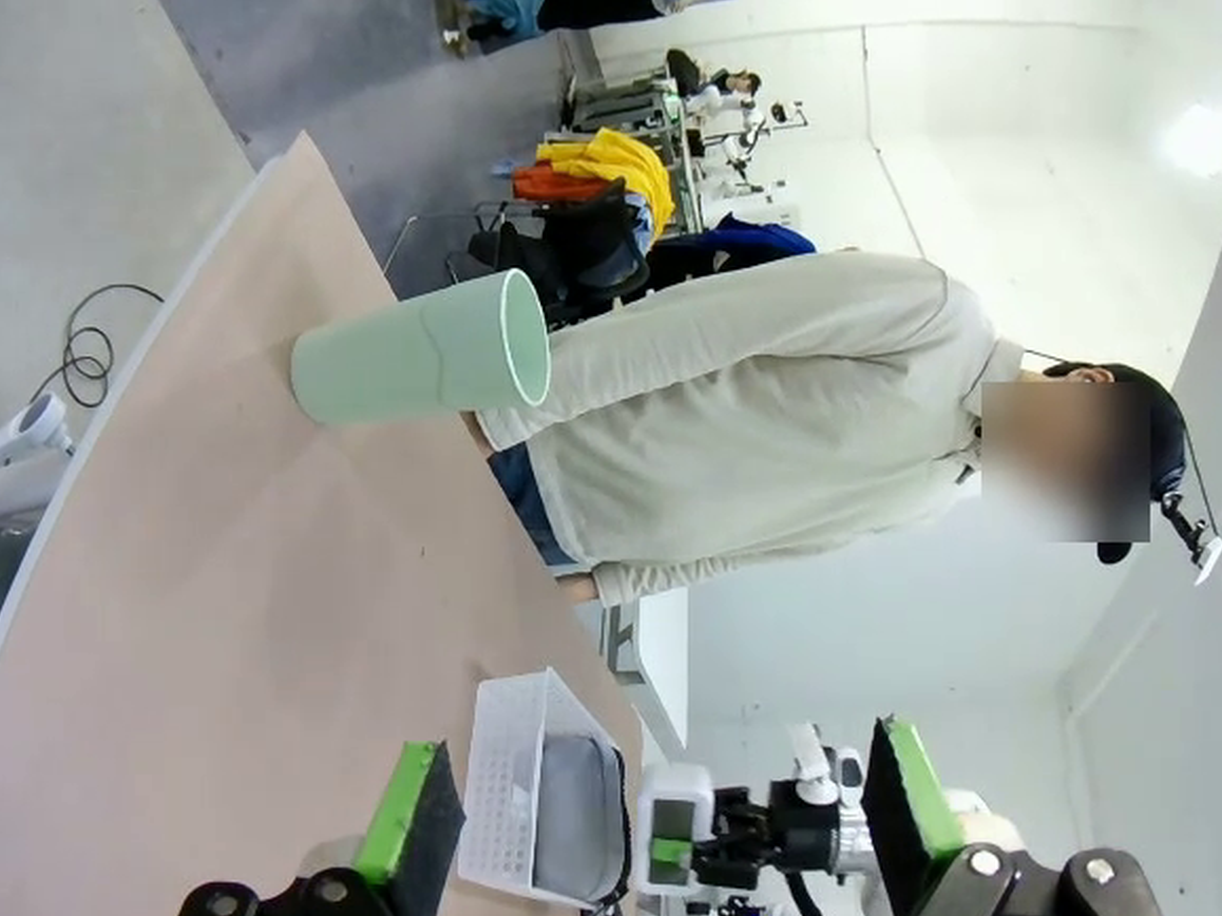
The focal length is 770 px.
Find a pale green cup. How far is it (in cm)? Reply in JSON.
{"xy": [461, 347], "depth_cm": 43.4}
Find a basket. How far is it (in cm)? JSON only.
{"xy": [530, 705], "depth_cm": 69.8}
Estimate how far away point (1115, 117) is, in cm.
403.1
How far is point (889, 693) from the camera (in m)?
3.64
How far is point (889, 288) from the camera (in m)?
0.81
